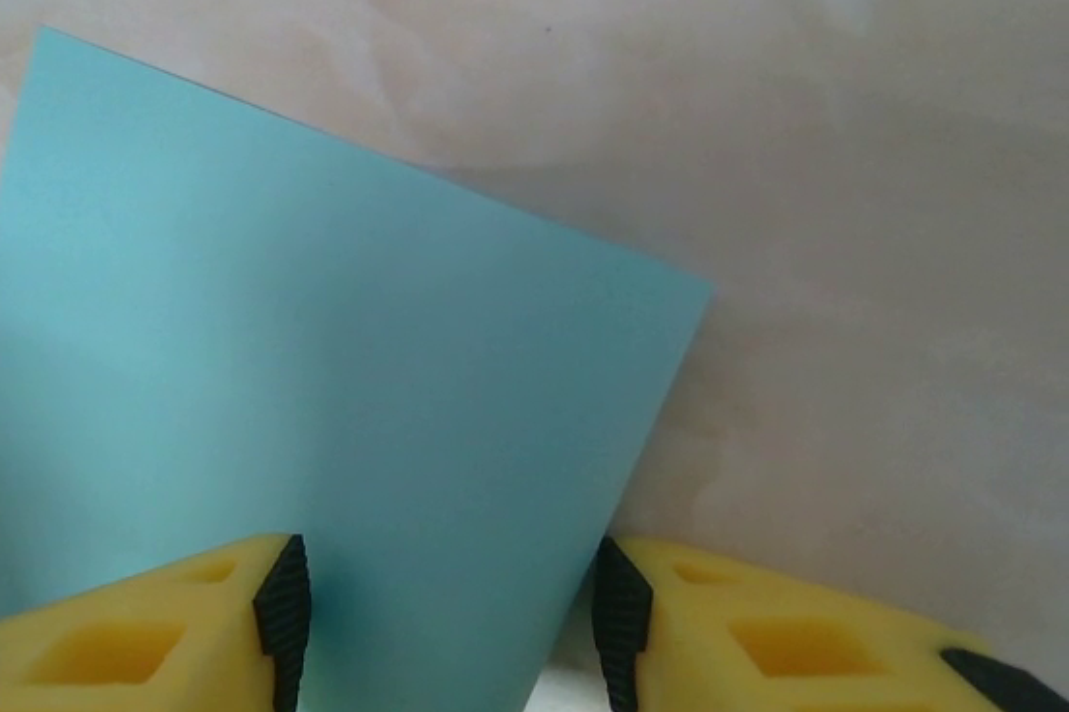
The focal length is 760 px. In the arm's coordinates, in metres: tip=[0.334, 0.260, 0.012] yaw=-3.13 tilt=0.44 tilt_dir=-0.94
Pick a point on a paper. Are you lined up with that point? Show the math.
Paper: pixel (246, 324)
Spot straight below the gripper: (460, 562)
Offset right in the picture ≈ -0.029 m
Offset up in the picture ≈ 0.029 m
Picture right, in the arm's axes = (cos(yaw), sin(yaw)) = (cos(-3.13), sin(-3.13)) = (-1.000, -0.012)
Picture up, in the arm's axes = (-sin(yaw), cos(yaw)) = (0.012, -1.000)
Move = offset right × picture right + offset up × picture up = -0.029 × (-1.000, -0.012) + 0.029 × (0.012, -1.000) = (0.029, -0.029) m
Target = tip + move = (0.334, 0.260) + (0.029, -0.029) = (0.363, 0.231) m
Length of the move = √(0.029² + (-0.029)²) = 0.041 m
Lined up (within 0.02 m)? 0.041 ≥ 0.02, so no
